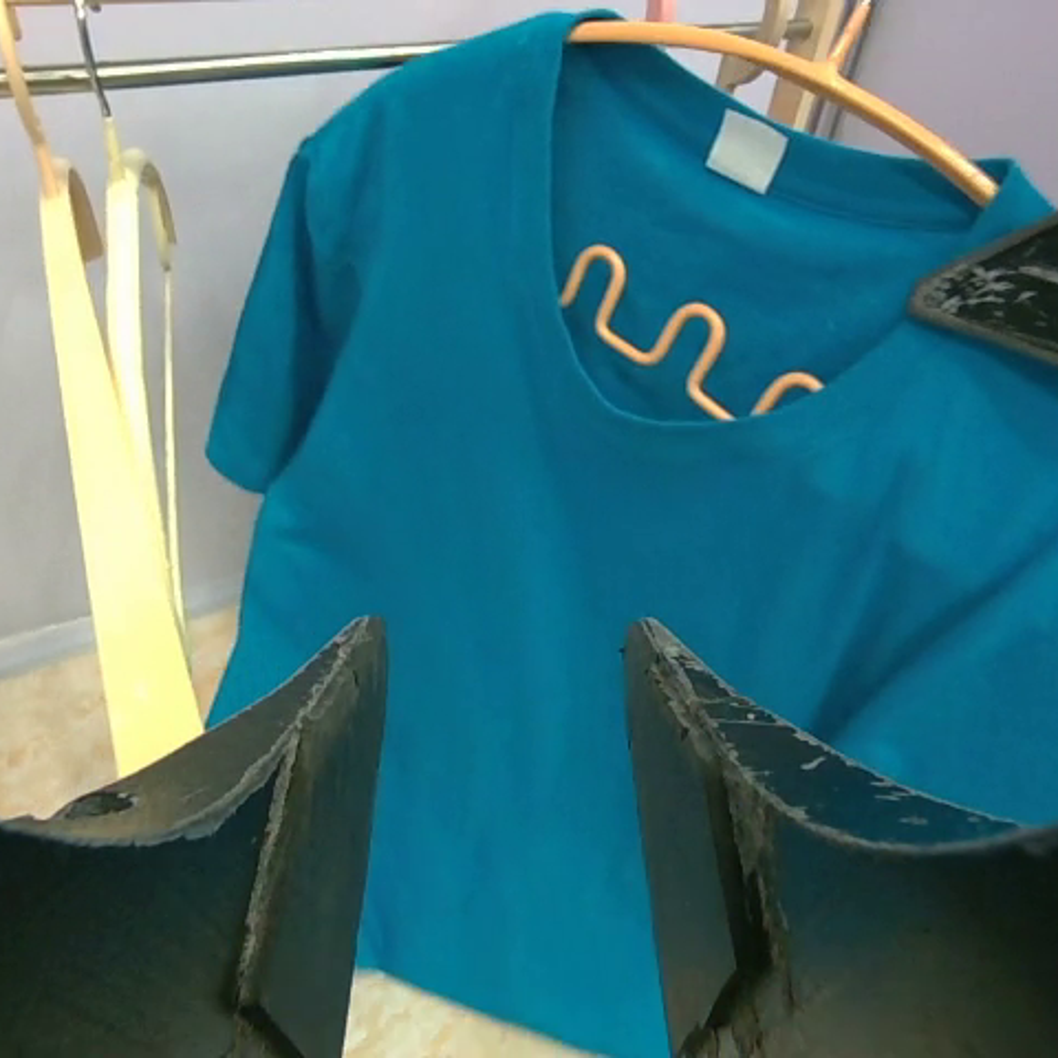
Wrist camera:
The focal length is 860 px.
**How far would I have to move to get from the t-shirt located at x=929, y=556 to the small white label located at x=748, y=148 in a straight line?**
158 millimeters

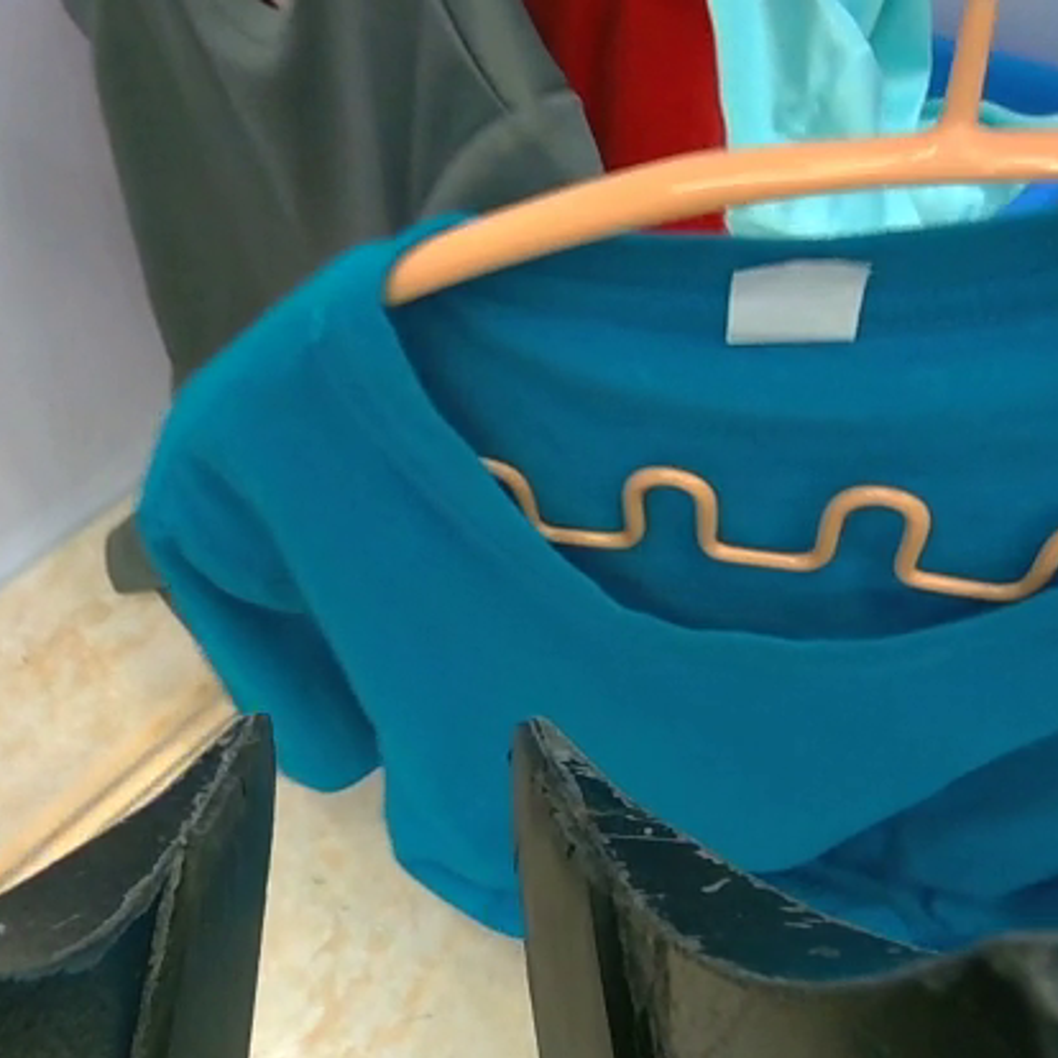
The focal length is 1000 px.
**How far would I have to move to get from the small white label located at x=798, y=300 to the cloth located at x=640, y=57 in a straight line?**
128 millimeters

